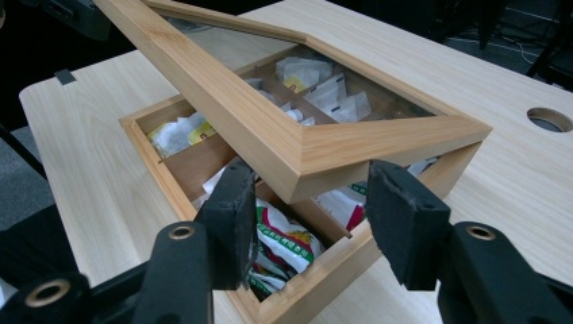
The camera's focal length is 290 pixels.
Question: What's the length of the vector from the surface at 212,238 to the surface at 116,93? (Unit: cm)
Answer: Approx. 44.6 centimeters.

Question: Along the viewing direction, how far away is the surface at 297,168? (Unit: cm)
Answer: Approx. 8.7 centimeters.

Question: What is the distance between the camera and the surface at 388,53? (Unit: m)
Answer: Approx. 0.491 meters.

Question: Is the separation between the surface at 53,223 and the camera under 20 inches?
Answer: Yes.

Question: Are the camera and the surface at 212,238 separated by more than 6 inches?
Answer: No.

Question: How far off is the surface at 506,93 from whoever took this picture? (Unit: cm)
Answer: Approx. 40.9 centimeters.

